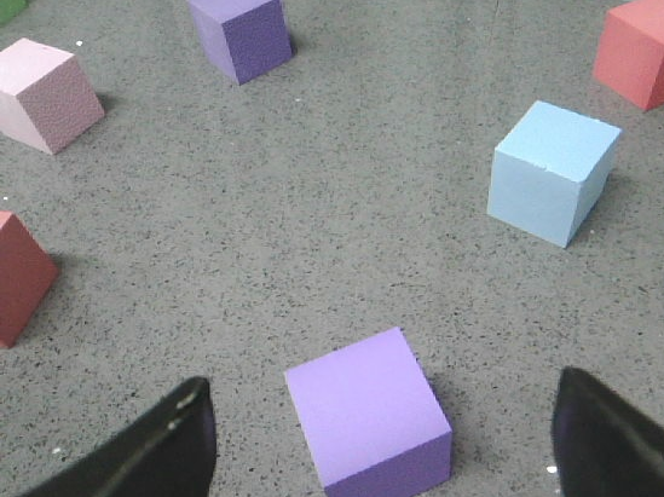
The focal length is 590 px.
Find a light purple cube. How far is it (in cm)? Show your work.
Pixel: (369, 423)
Opposite edges: (310, 451), (437, 399)
Size in pixels = sqrt((437 - 310)^2 + (451 - 399)^2) = 137 px
True size: about 6.1 cm
Distance from the camera = focal length * true size / size in pixels = 590 * 6.1 / 137 = 26.3 cm
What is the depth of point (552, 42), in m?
0.55
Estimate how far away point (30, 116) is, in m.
0.46
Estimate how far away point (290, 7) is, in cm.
62.3
